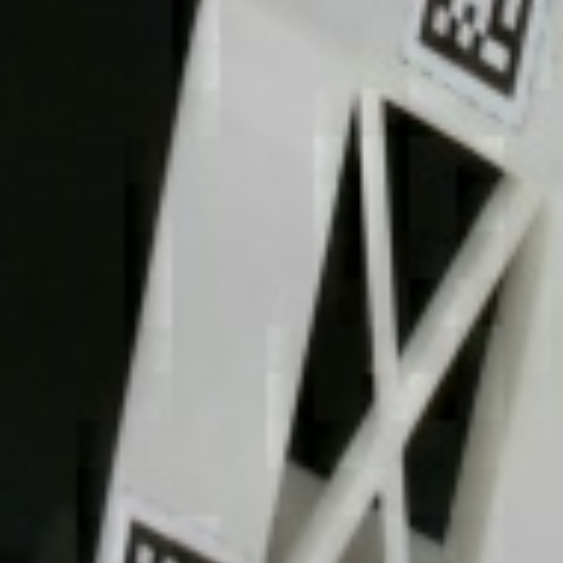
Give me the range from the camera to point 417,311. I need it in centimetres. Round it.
~28 centimetres.
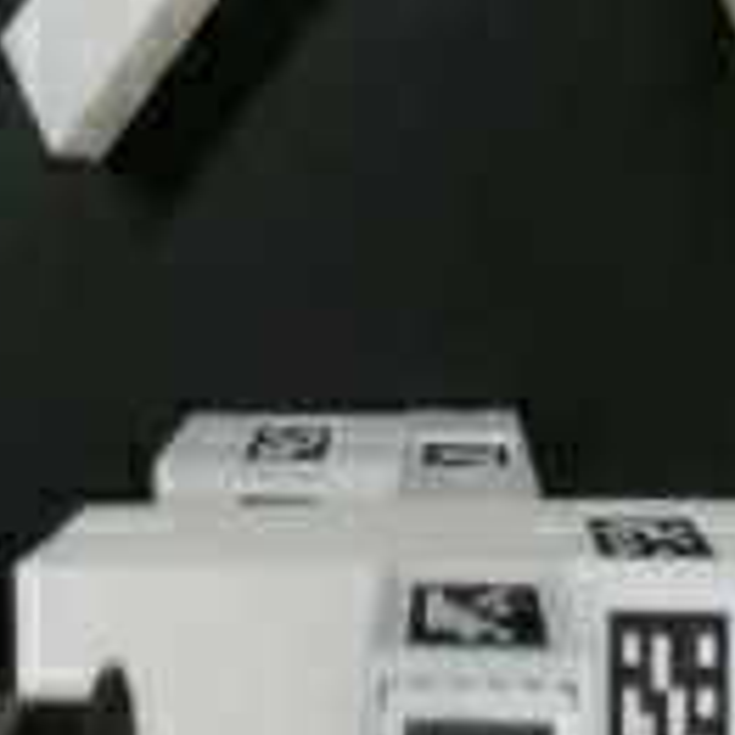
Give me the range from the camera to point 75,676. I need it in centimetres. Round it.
~16 centimetres.
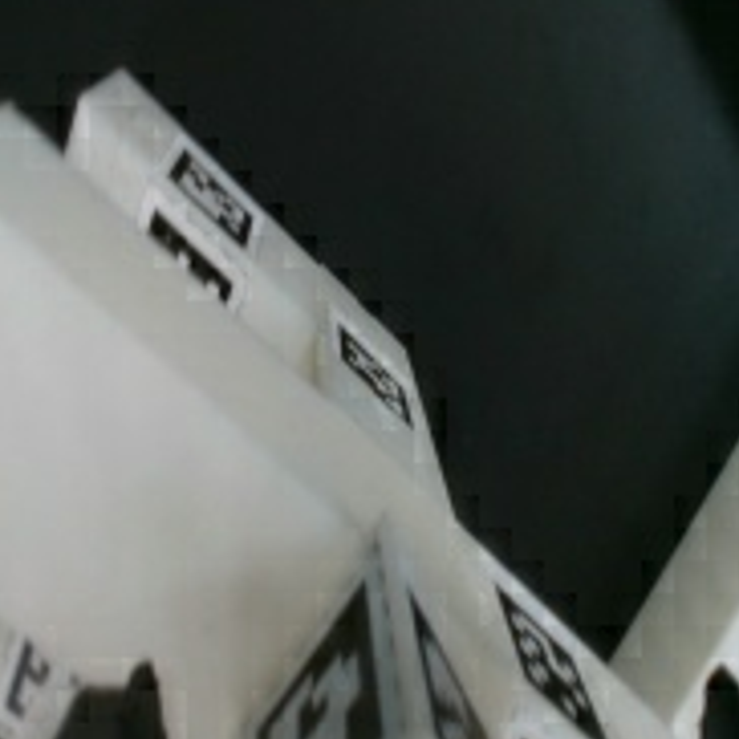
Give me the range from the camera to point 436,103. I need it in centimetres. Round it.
~18 centimetres.
